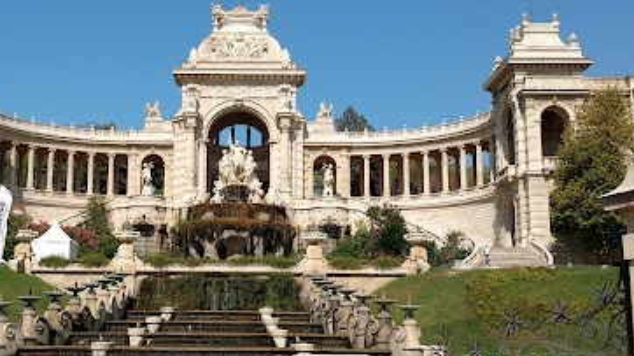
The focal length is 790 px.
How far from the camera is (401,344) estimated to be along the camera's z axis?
65.8ft

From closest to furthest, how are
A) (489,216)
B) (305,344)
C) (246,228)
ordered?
(305,344), (246,228), (489,216)

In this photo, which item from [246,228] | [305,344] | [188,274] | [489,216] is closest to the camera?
[305,344]

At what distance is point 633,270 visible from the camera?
32.4 feet

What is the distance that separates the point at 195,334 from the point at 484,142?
189 feet

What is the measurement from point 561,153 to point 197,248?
25853 mm

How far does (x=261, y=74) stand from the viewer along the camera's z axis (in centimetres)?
7450

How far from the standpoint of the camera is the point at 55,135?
7712cm

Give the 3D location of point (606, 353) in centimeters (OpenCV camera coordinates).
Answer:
(637, 388, 1807)

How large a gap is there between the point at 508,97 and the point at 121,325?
4774 cm

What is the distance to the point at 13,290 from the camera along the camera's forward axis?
32.8m

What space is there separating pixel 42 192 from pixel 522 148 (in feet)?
146

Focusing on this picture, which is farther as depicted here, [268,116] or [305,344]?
[268,116]

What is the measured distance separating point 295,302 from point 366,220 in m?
33.2

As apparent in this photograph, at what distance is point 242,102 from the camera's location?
74.9m

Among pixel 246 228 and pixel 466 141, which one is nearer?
pixel 246 228

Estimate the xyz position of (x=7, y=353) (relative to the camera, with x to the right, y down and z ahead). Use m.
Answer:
(-7.58, 4.31, 18.62)

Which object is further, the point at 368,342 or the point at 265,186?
the point at 265,186

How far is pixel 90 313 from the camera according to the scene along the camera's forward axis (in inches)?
1010

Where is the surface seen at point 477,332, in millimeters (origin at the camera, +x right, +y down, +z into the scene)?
(5516, 5353, 27887)

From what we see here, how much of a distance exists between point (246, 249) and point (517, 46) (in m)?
29.4

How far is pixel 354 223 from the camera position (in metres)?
69.1

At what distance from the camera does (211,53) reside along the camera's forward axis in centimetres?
7622
